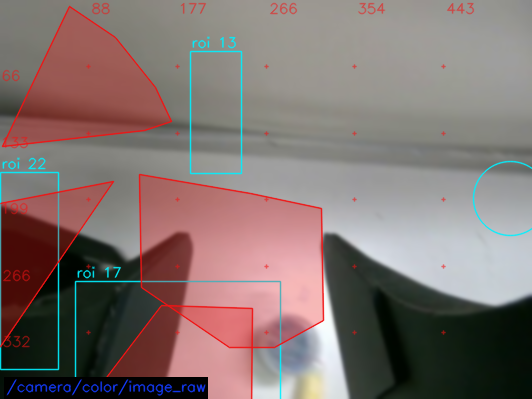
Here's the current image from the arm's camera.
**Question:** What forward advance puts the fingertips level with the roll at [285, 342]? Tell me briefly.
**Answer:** 0.7 inches or so.

